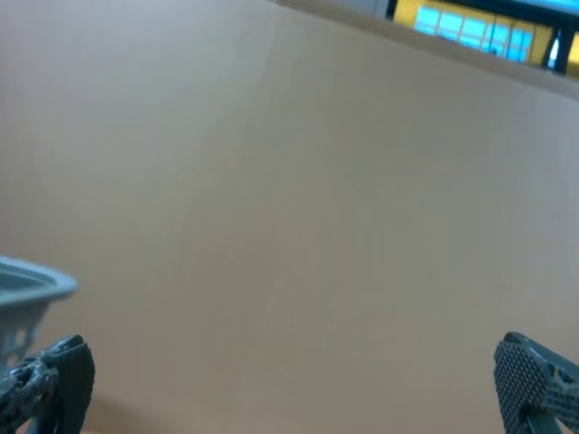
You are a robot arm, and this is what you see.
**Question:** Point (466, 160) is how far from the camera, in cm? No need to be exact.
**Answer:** 64cm

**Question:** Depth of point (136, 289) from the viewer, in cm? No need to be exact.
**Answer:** 63cm

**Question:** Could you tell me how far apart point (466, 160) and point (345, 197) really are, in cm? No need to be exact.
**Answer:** 21cm

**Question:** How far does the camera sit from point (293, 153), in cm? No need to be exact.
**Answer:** 64cm

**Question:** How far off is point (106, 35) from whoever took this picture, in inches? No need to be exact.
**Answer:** 25in

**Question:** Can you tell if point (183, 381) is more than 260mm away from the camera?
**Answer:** Yes

